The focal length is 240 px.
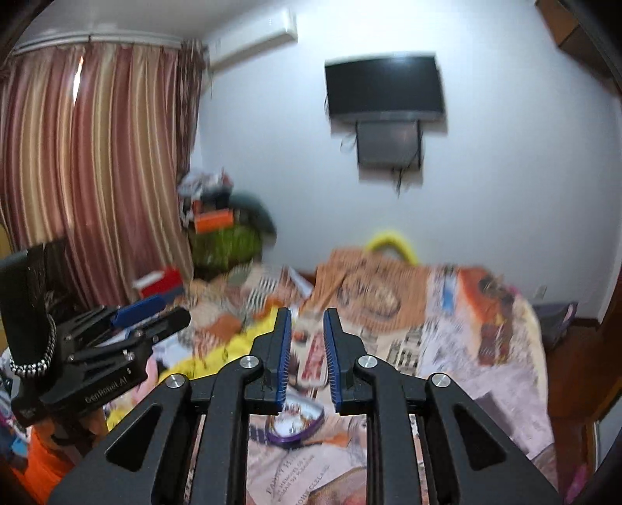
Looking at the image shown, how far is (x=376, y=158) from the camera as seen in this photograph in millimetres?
1325

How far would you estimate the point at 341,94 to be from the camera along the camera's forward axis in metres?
1.269

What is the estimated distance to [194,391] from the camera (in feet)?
0.222

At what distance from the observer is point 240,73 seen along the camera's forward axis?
5.218 ft

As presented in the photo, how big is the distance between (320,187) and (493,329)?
4.607 ft

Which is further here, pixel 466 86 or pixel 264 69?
pixel 264 69

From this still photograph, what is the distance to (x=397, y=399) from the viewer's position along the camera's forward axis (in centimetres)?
6.0

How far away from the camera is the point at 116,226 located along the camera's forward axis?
135.3 cm

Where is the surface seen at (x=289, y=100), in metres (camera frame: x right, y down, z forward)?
(-0.098, -1.161, 1.509)

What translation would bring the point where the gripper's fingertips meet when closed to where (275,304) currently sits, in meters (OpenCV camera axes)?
(-0.129, 0.183, 0.968)

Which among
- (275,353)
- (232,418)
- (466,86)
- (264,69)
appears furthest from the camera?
(264,69)

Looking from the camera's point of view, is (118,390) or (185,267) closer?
(118,390)

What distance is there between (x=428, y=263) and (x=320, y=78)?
1486 mm

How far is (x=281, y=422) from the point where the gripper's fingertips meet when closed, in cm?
30.1

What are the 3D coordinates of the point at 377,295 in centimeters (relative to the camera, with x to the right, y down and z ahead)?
(24.2, 12.3, 74.9)

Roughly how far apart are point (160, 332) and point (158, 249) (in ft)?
6.059

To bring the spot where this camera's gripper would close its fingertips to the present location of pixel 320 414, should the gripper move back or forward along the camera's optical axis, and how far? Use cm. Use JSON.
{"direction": "forward", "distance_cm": 20.2}

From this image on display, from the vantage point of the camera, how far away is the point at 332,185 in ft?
5.254

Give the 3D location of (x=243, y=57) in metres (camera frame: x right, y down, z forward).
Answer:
(-0.510, -1.711, 1.486)

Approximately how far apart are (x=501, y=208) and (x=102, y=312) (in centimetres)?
172.5

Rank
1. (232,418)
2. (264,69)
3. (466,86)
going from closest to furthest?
(232,418)
(466,86)
(264,69)

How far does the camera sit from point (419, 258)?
148.3 centimetres

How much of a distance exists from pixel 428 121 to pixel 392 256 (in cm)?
92.4

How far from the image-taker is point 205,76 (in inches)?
68.28

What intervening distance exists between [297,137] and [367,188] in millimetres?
625

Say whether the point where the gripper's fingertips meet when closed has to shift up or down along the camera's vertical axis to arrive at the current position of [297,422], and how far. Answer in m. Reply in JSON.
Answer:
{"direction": "down", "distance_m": 0.231}

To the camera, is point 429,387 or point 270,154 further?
point 270,154
